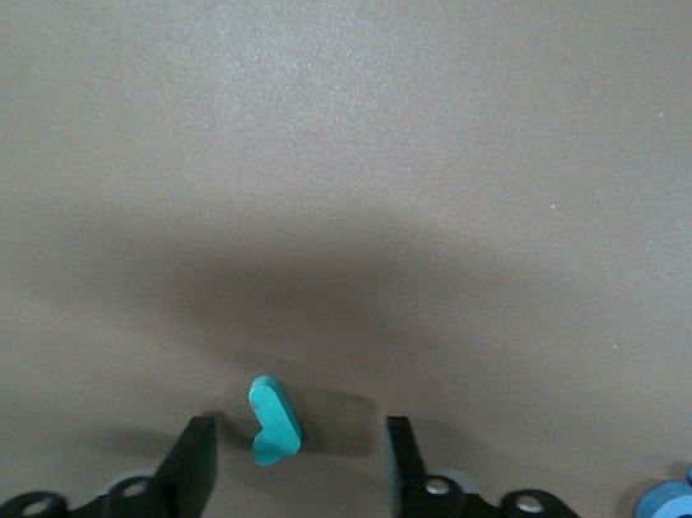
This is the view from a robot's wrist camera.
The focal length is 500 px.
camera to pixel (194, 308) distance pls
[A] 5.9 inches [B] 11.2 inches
A
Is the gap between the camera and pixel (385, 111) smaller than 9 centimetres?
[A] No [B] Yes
A
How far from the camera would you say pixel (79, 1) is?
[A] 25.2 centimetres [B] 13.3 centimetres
B
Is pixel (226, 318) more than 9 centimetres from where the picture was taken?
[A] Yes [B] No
A
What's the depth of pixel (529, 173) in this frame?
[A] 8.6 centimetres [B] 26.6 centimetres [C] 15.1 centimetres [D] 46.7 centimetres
C
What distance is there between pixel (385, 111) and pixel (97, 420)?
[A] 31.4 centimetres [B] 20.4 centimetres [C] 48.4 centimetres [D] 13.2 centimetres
D
